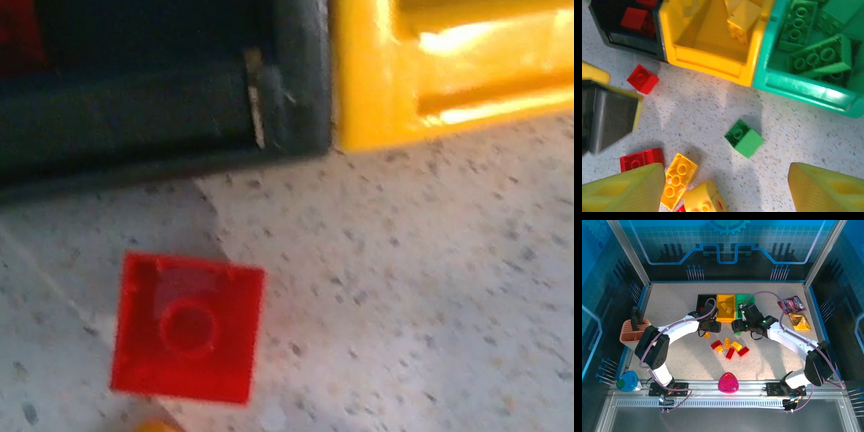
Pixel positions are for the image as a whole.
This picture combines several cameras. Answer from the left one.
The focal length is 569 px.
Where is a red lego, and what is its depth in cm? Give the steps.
Position in the image: (186, 327)
Edges: (117, 320), (258, 335)
Size in the image = √((258 - 117)² + (335 - 320)²) = 142 px
Real size ≈ 3.1 cm
Distance from the camera = focal length · real size / size in the image = 569 · 3.1 / 142 = 12.4 cm
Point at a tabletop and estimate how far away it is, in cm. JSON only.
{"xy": [500, 288], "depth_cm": 15.6}
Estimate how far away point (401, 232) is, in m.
0.154
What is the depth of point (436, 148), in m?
0.154
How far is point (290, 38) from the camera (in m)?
0.099
